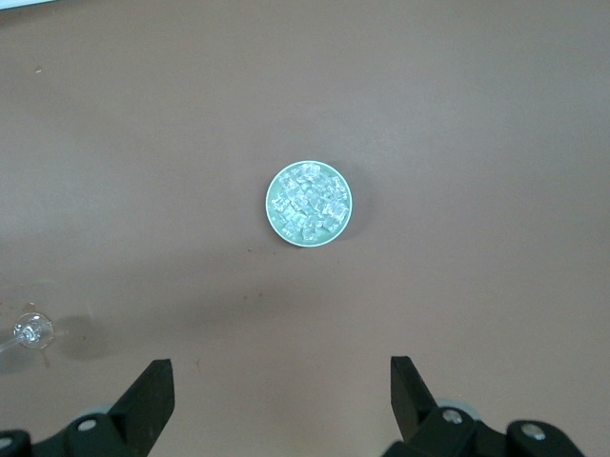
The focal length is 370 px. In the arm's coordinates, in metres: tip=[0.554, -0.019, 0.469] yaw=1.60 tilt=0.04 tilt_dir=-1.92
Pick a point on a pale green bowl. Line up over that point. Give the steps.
Pale green bowl: at (325, 238)
Where the gripper would land: (308, 240)
Offset right in the image ~ 0.027 m
Offset up in the image ~ 0.003 m
Image right, in the arm's axes = (cos(yaw), sin(yaw)) = (cos(1.60), sin(1.60)) = (-0.029, 1.000)
Image up, in the arm's axes = (-sin(yaw), cos(yaw)) = (-1.000, -0.029)
Move = offset right * image right + offset up * image up = 0.027 * (-0.029, 1.000) + 0.003 * (-1.000, -0.029) = (-0.004, 0.027) m
New position = tip + move = (0.554, -0.019) + (-0.004, 0.027) = (0.550, 0.008) m
Length of the move = sqrt((-0.004)**2 + 0.027**2) = 0.027 m
Lined up before the move (within 0.02 m)? 0.027 >= 0.02, so no
